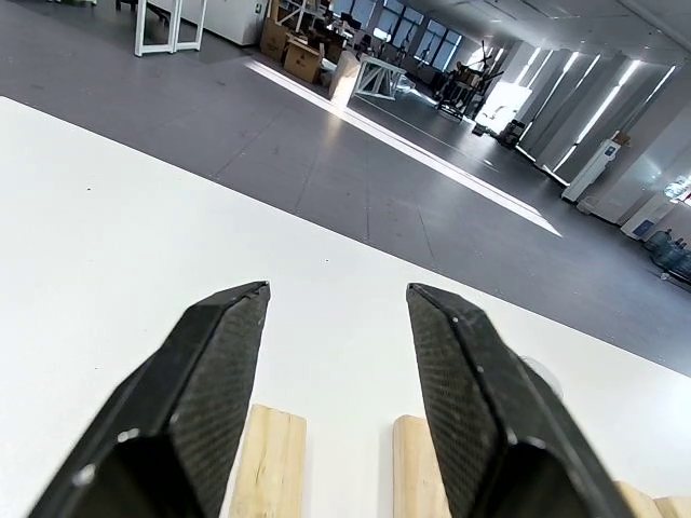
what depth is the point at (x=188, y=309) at The depth is 7.1 centimetres.
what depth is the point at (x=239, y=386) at The depth is 7.5 centimetres.
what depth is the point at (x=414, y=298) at The depth is 9.2 centimetres.
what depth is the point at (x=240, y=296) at The depth is 7.8 centimetres.
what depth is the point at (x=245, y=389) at The depth is 8.0 centimetres.
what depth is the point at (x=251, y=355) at The depth is 8.4 centimetres.
